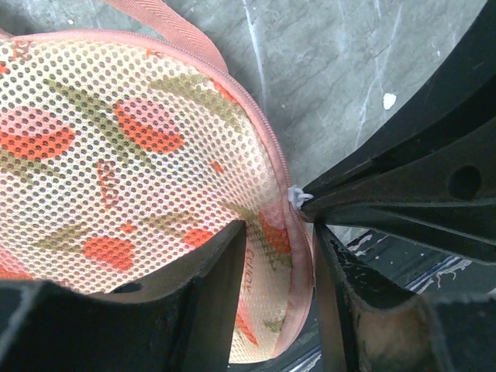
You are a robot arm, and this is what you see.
A horizontal scan of the image sees the white clip @ (297,195) before the pink strap @ (173,30). At which edge, left or right, does the scan finish?

Left.

When the pink strap @ (173,30) is pulled away from the white clip @ (297,195), which side of the pink strap @ (173,30) goes first, right or left?

Left.

